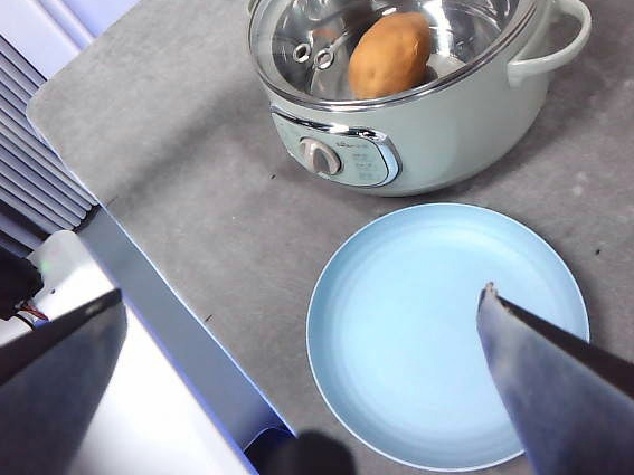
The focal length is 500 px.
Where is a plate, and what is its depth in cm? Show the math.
Position in the image: (396, 352)
Opposite edges: (371, 447), (507, 218)
Size in the image = √((507 − 371)² + (447 − 218)²) = 266 px
Actual size ≈ 19.9 cm
Distance from the camera = focal length × actual size ÷ size in the image = 500 × 19.9 ÷ 266 = 37.4 cm
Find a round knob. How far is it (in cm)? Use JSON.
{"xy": [321, 159], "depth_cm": 40.9}
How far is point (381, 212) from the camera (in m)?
0.46
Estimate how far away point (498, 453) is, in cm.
32.4
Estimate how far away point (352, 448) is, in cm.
36.8
